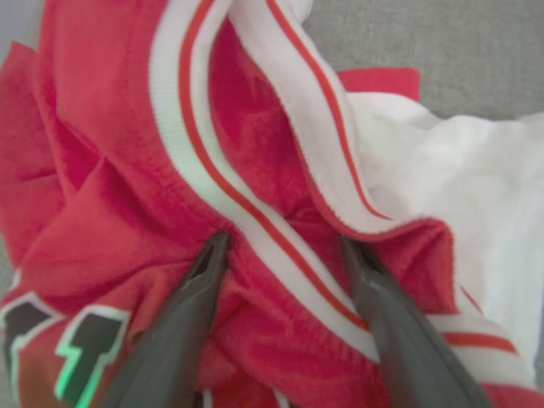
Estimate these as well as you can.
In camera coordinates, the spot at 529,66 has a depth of thirteen centimetres.
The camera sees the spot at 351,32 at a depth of fourteen centimetres.
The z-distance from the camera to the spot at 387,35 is fourteen centimetres.
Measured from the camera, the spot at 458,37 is fourteen centimetres away.
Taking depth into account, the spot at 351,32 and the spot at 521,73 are nine centimetres apart.
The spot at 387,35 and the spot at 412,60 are two centimetres apart.
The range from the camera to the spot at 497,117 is thirteen centimetres.
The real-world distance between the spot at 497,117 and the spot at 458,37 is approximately five centimetres.
